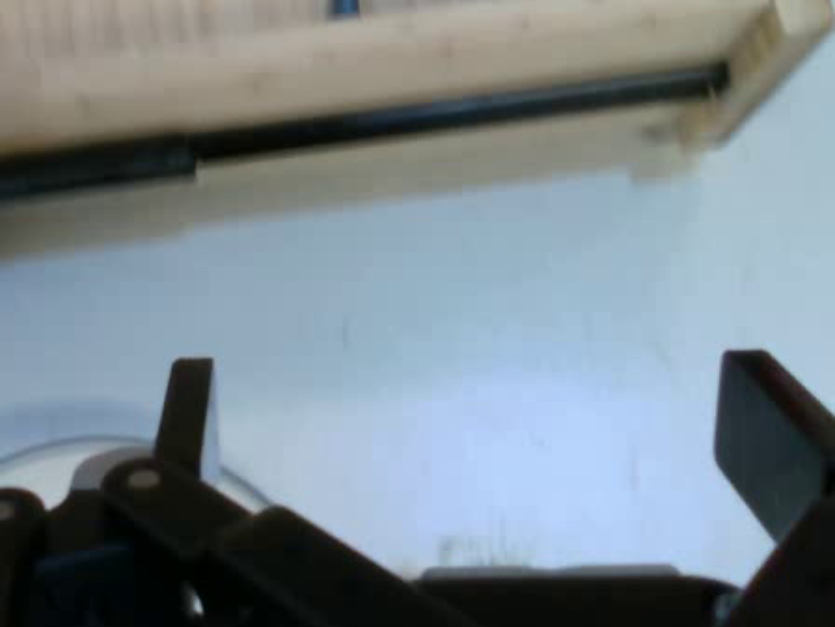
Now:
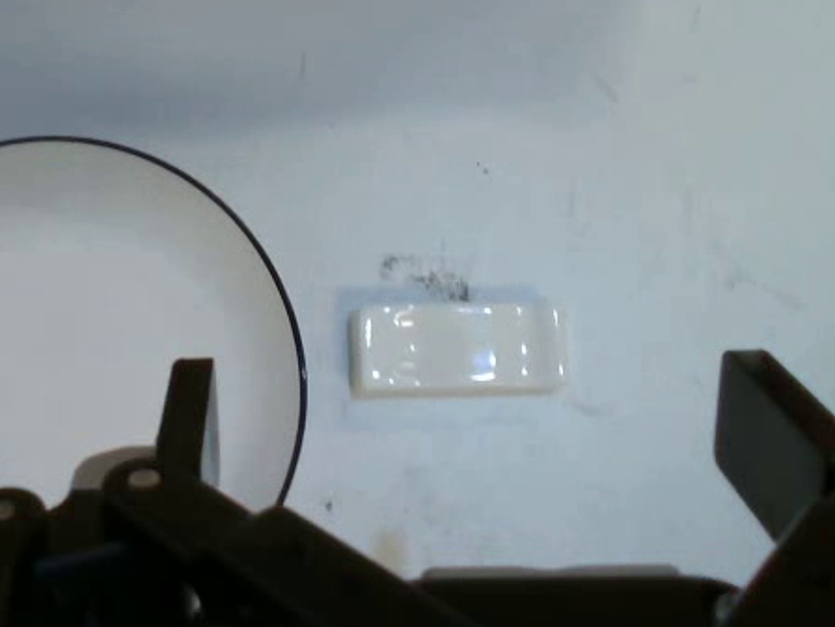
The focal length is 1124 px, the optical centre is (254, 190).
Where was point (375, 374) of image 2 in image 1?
out of view
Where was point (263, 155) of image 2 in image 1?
[308, 437]
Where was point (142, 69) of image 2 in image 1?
[182, 348]
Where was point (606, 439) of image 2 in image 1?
out of view
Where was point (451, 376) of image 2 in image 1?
out of view
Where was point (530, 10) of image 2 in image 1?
[573, 273]
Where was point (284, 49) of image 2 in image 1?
[324, 321]
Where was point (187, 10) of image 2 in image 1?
[225, 283]
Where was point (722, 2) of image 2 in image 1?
[772, 260]
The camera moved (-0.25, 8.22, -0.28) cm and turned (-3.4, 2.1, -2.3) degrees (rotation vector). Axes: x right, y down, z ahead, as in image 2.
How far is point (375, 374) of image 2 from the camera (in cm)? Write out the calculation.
Match in image 1: out of view, so can't triangulate
Estimated depth ≈ 39.8 cm
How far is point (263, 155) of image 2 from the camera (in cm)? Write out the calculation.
Match in image 1: (308, 437)
Lens distortion: small
With the camera's turn undone = (308, 437) rotated by (3.4, -2.1, 2.3) degrees = (258, 369)
Shift in y = 369 − 155 = 214 px
Pixels from centre = 369 − 190 = 179 px
Depth = (focal length × move down − pixels from centre × move ahead) / shift = (1124 × 8.22 − 179 × (-0.28)) / 214 = (9239.28 − (-50.12)) / 214 = 9289.4 / 214 = 43.4 cm
